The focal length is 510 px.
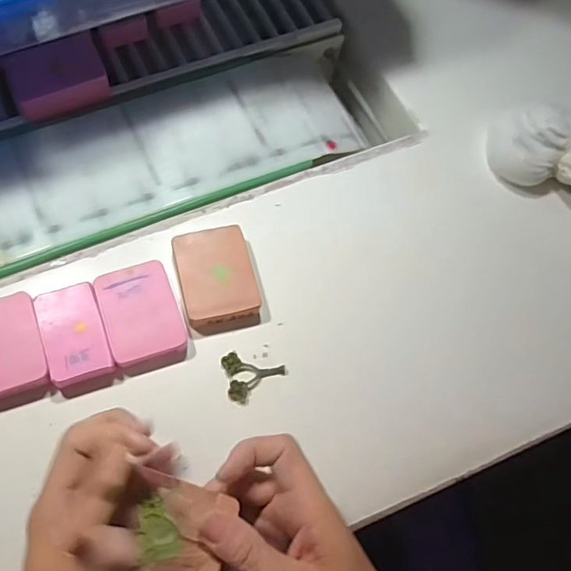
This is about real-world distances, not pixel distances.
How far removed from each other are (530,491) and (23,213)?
1.252 m

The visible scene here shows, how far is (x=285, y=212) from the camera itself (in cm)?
42.3

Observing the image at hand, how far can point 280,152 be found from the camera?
43.5 cm

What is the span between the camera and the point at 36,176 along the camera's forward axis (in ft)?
1.280

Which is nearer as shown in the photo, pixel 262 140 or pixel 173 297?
pixel 173 297

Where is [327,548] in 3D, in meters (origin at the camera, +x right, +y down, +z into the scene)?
(0.019, 0.132, 0.252)

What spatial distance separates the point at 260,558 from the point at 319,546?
3.0 cm

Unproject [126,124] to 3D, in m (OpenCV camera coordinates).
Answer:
(-0.138, -0.135, 0.424)

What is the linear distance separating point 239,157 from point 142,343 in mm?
176

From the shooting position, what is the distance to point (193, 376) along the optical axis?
1.170ft

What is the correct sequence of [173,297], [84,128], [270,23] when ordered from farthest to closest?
[270,23] → [84,128] → [173,297]

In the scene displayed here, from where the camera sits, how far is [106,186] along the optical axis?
0.397 meters

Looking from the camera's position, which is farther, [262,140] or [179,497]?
[262,140]

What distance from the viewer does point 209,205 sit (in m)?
0.416

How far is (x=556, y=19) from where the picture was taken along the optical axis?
54.9 centimetres

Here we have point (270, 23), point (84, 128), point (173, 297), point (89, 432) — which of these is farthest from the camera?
point (270, 23)

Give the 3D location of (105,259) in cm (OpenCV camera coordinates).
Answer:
(-13.9, -1.9, 37.1)

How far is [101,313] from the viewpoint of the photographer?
344 millimetres

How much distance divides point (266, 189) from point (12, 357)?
0.236 metres

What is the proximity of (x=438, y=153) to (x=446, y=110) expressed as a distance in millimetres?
44

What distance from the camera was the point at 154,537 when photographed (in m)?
0.252

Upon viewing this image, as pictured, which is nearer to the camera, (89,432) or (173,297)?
(89,432)

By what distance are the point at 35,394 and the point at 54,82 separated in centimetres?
26.7
